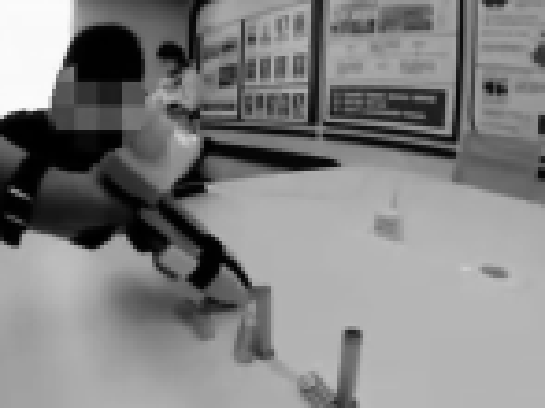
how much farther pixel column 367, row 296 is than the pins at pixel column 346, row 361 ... 167 mm
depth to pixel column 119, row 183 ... 308 mm
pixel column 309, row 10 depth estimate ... 3001 mm
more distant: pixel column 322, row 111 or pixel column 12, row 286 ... pixel column 322, row 111
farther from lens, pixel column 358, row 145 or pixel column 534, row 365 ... pixel column 358, row 145
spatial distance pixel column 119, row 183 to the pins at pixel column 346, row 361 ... 223 mm
